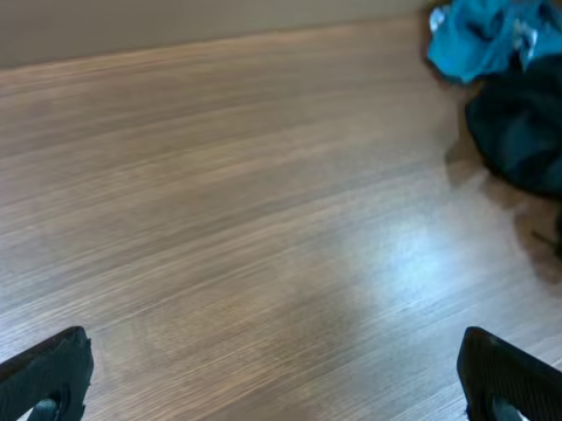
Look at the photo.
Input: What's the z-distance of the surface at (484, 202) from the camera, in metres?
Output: 0.493 metres
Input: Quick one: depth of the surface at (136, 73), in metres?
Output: 0.418 metres
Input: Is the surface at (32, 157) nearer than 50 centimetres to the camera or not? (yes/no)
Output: yes
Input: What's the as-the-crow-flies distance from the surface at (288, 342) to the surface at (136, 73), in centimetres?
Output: 33.1 centimetres
